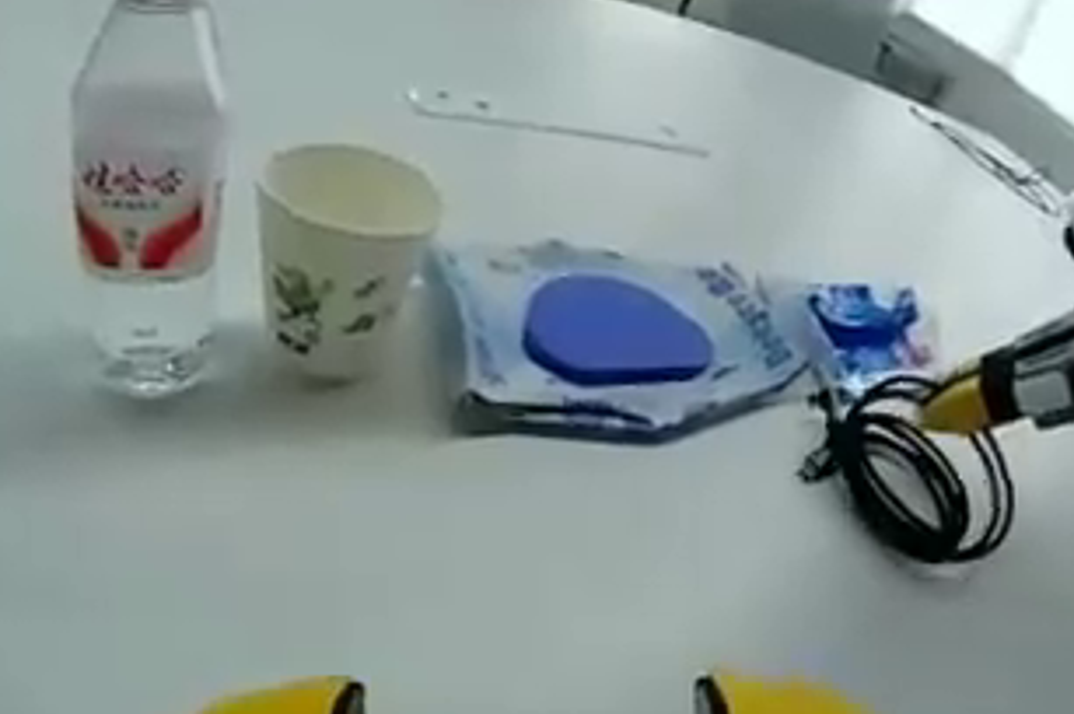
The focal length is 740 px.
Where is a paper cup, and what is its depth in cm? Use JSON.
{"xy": [320, 313], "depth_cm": 27.5}
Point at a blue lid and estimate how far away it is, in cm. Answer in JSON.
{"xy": [599, 330], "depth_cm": 37.2}
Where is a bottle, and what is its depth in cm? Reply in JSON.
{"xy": [148, 120], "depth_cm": 19.1}
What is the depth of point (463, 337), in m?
0.32
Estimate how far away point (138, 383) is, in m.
0.26
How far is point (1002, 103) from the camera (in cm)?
219.4
